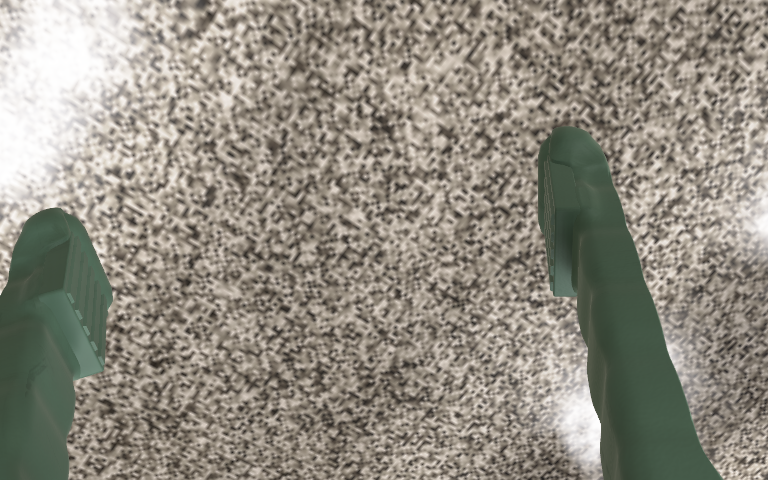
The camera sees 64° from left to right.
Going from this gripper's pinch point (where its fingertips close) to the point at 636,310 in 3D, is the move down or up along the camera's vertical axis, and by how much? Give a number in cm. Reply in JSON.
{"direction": "down", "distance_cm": 1.9}

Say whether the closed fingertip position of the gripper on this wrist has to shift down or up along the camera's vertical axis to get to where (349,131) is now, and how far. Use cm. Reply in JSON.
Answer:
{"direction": "up", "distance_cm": 15.9}

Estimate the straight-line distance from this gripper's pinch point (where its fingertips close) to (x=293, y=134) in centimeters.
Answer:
77.7

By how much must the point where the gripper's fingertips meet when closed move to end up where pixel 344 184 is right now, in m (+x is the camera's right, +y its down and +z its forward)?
(-0.044, -0.081, 0.789)

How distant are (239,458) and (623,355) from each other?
116.0 centimetres

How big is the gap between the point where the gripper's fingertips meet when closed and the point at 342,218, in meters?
0.812

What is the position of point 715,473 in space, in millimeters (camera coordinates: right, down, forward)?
(42, 30, 78)

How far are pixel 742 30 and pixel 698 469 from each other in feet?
3.442

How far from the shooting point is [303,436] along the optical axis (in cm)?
114.0

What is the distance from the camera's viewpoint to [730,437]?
123.5cm

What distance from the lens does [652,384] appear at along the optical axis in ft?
0.301

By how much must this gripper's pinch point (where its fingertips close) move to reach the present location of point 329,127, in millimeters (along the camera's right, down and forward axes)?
(-65, -164, 753)

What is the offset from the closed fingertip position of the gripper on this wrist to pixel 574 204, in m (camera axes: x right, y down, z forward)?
(0.061, -0.001, -0.038)

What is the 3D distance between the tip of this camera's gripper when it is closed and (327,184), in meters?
0.794

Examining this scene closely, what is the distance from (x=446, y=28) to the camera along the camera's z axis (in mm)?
890

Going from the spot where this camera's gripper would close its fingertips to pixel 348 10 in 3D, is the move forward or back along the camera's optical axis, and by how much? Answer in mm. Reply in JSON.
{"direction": "forward", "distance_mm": 693}

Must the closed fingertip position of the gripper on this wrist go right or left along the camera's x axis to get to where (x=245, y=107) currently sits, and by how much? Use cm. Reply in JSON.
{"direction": "left", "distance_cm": 18.7}

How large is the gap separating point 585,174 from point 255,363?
98.9cm

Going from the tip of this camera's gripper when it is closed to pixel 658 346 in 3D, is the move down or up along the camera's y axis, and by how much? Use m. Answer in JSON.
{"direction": "down", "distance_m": 0.024}

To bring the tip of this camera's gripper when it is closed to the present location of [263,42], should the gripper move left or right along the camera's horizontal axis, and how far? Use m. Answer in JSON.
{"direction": "left", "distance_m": 0.154}
